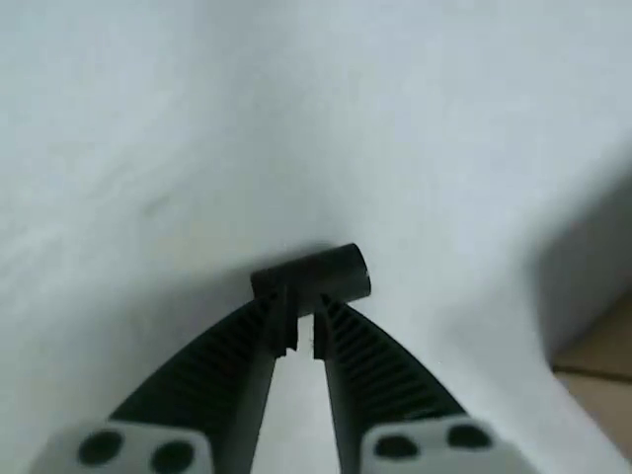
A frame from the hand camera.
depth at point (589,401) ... 0.142 m.
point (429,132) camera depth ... 0.163 m.
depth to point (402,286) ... 0.152 m.
